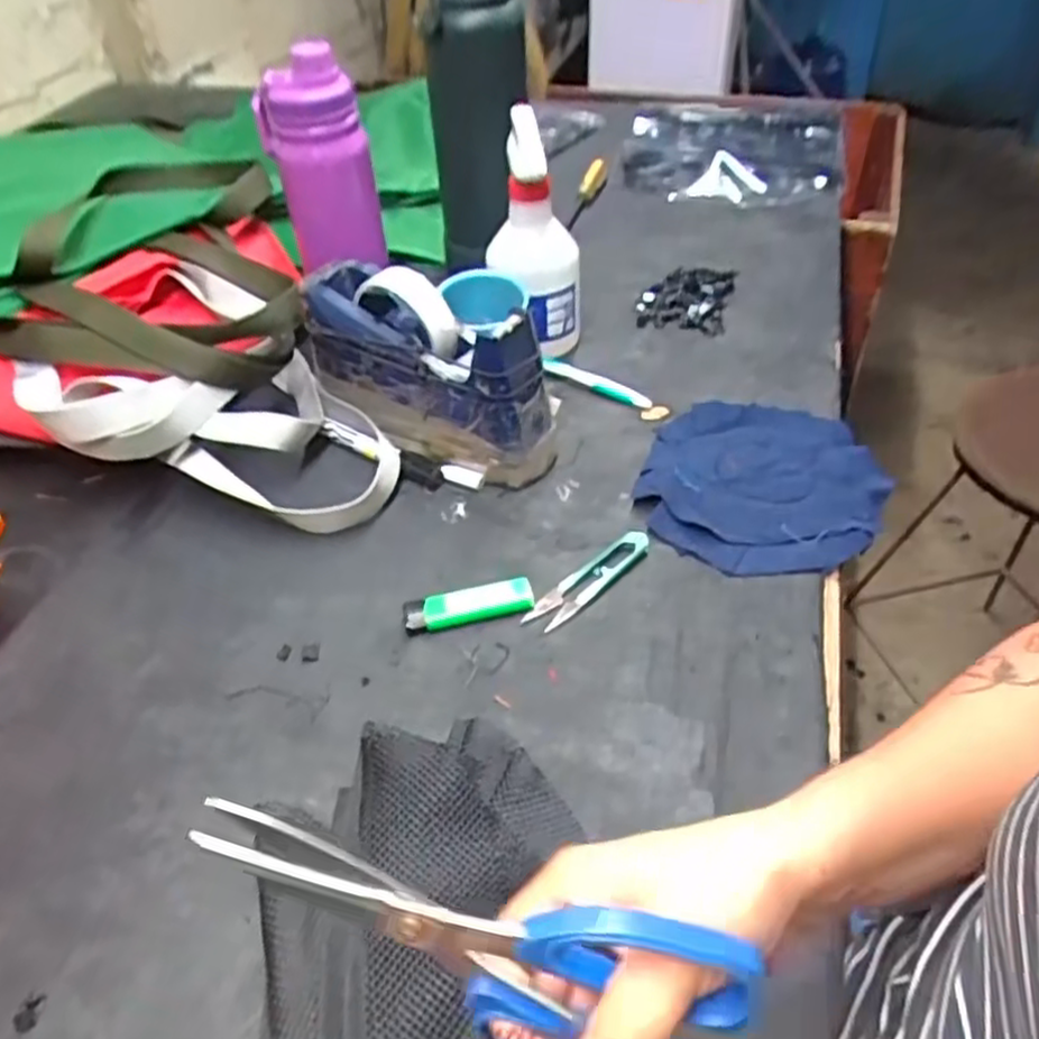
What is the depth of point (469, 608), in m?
0.497
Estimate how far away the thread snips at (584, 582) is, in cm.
51.8
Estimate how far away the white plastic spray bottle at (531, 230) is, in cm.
67.3
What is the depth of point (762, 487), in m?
0.570
